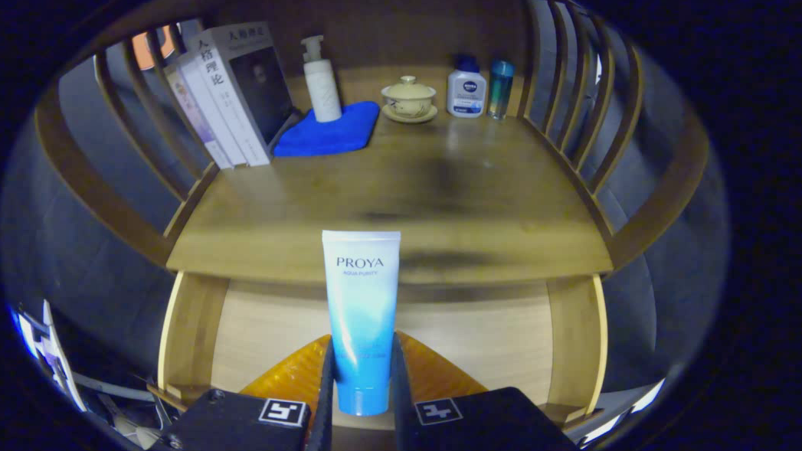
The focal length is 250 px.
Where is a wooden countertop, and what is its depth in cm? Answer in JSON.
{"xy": [406, 213], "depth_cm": 24.2}
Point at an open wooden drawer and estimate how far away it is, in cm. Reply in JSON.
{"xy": [191, 335], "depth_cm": 23.1}
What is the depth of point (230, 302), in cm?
31.9
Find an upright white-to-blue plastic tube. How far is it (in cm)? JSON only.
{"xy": [360, 316], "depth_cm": 11.6}
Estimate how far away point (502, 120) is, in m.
0.350
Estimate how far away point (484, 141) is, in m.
0.311
